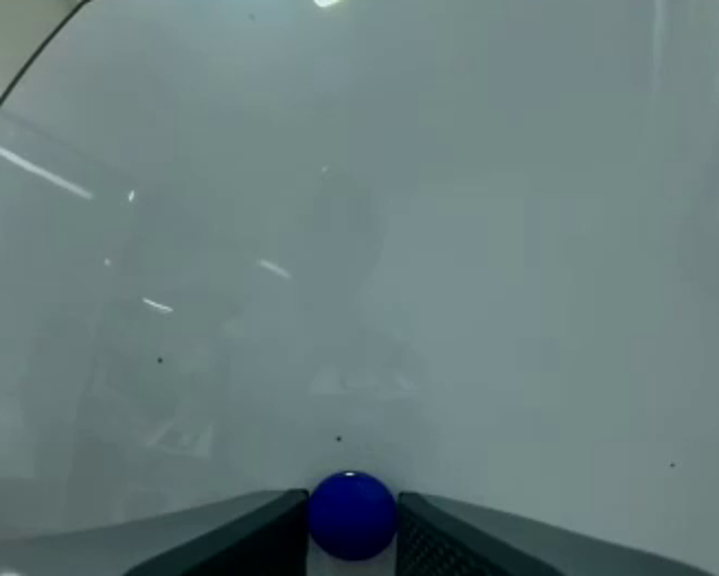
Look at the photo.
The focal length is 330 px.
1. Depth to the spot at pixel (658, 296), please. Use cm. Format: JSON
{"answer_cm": 11.2}
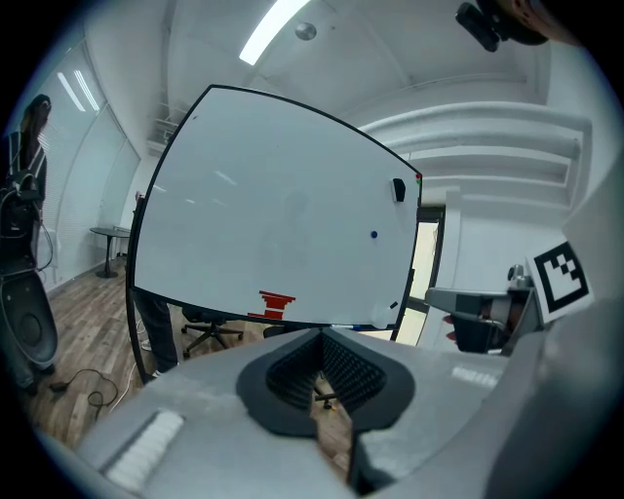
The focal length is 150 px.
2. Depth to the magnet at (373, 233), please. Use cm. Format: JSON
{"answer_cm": 61.6}
